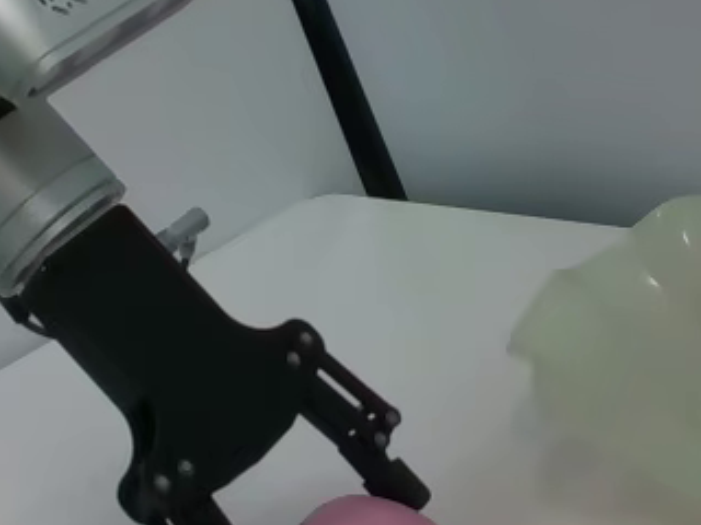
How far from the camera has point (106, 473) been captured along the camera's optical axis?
67.6 cm

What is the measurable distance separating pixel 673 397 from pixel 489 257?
0.798 feet

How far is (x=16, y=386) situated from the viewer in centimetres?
84.8

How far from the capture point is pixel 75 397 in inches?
31.14

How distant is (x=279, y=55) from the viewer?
968 mm

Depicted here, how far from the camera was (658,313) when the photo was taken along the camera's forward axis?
55.9cm

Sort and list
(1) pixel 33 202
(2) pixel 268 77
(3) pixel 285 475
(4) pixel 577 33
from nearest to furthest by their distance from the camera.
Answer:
(1) pixel 33 202
(3) pixel 285 475
(4) pixel 577 33
(2) pixel 268 77

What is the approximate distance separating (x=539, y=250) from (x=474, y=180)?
175 millimetres

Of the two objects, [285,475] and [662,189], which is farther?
[662,189]

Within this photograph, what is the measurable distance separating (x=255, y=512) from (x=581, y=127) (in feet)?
1.041

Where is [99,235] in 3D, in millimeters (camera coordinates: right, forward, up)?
(-80, 419, 9)

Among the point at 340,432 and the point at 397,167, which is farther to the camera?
the point at 397,167

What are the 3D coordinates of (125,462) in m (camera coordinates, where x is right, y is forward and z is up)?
(-0.115, 0.680, -0.102)

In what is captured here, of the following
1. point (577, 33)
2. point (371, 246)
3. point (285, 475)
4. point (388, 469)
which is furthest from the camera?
point (371, 246)

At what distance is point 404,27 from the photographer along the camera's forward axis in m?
0.889

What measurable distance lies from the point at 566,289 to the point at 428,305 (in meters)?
0.188

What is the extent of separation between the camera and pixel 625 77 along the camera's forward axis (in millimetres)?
718

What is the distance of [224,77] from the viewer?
94.8cm

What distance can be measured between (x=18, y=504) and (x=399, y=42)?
40.8 centimetres

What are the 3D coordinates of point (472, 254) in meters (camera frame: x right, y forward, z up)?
(0.070, 0.778, 0.005)

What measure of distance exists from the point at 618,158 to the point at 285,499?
0.970 feet

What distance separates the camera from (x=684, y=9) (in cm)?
65.4

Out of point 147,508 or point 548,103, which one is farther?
point 548,103
